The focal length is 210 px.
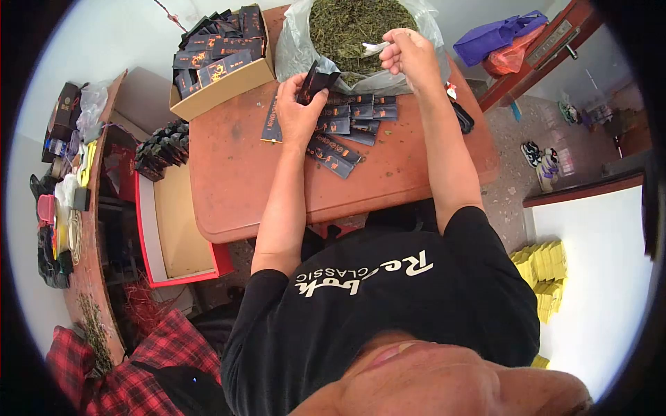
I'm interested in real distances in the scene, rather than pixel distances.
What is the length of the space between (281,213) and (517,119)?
2234 mm

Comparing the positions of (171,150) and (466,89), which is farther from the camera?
(171,150)

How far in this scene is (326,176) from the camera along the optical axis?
41.9 centimetres

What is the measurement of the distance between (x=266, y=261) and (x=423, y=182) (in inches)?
13.53

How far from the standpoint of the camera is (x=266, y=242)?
36.1cm

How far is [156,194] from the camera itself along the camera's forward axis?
62.7 centimetres

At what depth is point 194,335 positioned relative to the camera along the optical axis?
48.1 centimetres

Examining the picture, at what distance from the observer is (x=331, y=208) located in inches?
16.66

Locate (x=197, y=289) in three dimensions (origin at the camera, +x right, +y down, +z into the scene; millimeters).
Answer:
(-854, 520, 1065)

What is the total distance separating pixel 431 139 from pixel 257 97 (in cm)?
39.2

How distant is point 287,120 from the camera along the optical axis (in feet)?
1.082

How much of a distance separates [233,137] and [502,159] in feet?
5.743

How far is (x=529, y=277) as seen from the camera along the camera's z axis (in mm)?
925

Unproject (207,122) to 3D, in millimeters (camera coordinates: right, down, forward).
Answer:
(-325, -217, 447)

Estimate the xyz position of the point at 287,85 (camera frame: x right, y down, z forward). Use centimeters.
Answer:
(-7.9, -20.6, 31.5)

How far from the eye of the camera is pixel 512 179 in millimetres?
1231

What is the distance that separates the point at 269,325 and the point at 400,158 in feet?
1.235

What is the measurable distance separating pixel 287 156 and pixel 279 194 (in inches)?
2.64

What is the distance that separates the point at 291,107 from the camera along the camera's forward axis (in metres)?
0.319
